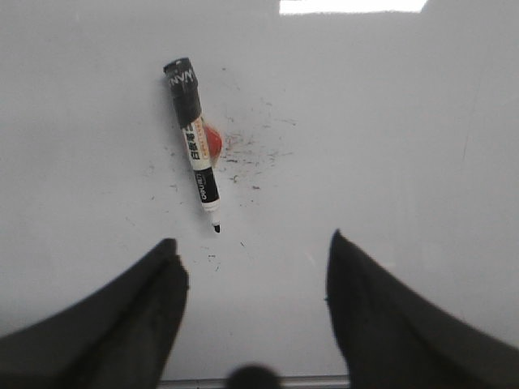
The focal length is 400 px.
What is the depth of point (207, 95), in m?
0.308
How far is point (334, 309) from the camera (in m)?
0.116
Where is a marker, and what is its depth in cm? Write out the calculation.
Position in the image: (179, 72)
Opposite edges: (176, 59), (218, 210)
Size in the image = √((218 − 176)² + (210 − 59)²) = 157 px
Physical size ≈ 11.8 cm
Depth = focal length × physical size ÷ size in the image = 400 × 11.8 ÷ 157 = 30.1 cm
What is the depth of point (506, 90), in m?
0.310
